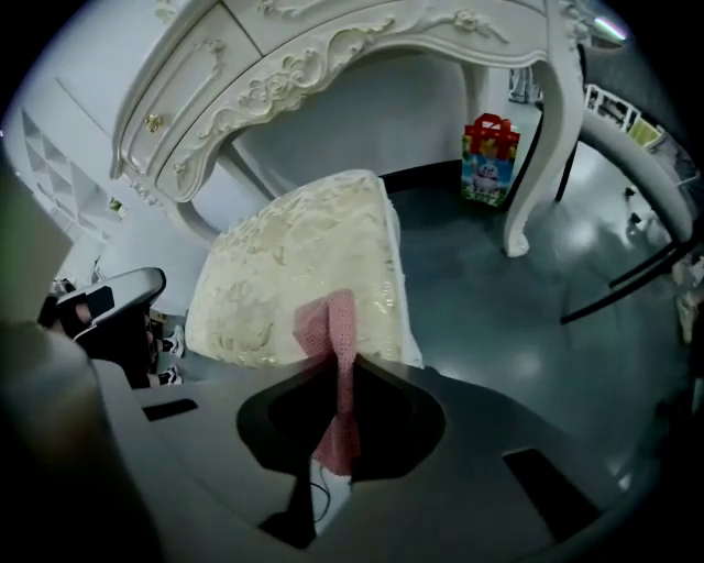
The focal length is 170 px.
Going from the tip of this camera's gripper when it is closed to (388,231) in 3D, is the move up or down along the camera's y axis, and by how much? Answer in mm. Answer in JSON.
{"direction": "up", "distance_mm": 93}

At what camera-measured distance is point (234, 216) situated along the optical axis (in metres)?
0.902

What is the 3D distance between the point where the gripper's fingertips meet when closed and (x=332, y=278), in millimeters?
57

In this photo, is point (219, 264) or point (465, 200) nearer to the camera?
point (219, 264)

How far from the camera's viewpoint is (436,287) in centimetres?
50.0

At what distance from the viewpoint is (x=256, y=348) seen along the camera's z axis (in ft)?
0.429

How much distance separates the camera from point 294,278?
0.481ft

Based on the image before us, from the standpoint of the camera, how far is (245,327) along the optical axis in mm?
144

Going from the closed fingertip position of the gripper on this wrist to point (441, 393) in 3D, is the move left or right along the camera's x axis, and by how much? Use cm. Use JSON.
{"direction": "right", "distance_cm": 4.5}

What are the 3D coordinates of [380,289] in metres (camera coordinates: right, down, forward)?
(0.021, 0.010, 0.117)

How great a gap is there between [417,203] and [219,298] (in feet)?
2.478

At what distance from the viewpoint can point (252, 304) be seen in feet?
0.502

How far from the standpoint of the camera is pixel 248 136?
49.3 centimetres

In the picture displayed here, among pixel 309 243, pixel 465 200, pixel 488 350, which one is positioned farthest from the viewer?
pixel 465 200

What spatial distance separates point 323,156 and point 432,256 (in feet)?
1.950

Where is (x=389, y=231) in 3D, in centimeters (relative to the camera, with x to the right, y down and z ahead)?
(3.6, -4.0, 14.6)

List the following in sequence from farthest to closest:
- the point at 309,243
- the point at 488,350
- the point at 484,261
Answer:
the point at 484,261
the point at 488,350
the point at 309,243

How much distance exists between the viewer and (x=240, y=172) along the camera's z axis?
0.545 metres

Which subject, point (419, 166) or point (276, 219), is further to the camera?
point (419, 166)

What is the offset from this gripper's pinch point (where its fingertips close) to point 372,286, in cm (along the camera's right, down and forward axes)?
(2.3, -4.5, 1.3)

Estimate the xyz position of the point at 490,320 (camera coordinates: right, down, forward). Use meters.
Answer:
(0.415, 0.134, 0.399)

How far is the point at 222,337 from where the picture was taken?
151 millimetres

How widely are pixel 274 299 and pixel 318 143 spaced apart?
68.8 centimetres

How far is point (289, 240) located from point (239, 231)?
0.137 m

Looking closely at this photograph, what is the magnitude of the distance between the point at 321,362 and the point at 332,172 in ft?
2.564

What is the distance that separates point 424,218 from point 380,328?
65.0 centimetres

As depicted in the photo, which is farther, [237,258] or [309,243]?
[237,258]
